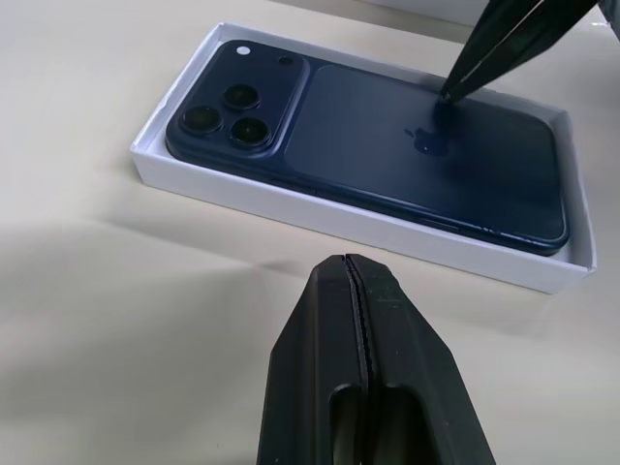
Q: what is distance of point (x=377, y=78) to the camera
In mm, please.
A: 165 mm.
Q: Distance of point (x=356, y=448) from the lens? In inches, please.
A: 2.4 in.
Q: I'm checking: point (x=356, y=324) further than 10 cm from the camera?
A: Nope.
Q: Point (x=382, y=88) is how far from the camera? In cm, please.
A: 16.3 cm.
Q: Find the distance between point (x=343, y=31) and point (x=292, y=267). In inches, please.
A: 5.6 in.
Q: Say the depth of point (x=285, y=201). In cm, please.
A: 13.1 cm.
